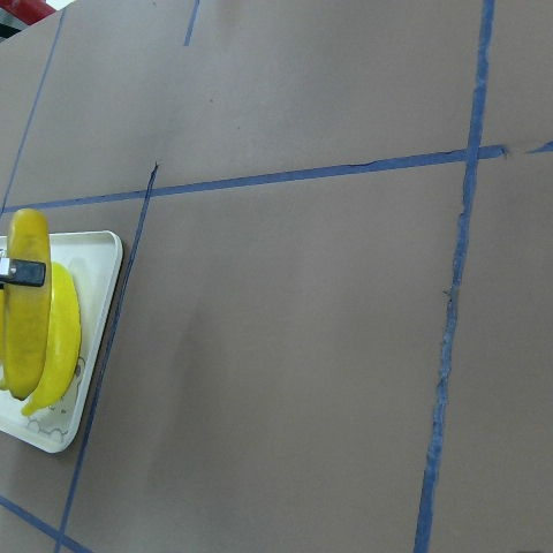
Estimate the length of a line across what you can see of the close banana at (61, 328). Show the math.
True span ≈ 16.3 cm
Edge pixels: (45, 406), (72, 276)
Apparent span = √((72 − 45)² + (406 − 276)²) = 133 px
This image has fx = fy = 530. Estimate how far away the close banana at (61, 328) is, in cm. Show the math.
Depth = focal length × true span / apparent span = 530 × 16.3 / 133 = 65.0 cm
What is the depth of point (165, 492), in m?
0.499
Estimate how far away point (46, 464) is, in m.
0.623
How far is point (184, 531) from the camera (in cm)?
47.2
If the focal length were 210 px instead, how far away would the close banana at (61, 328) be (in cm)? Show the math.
Depth = focal length × true span / apparent span = 210 × 16.3 / 133 = 25.7 cm
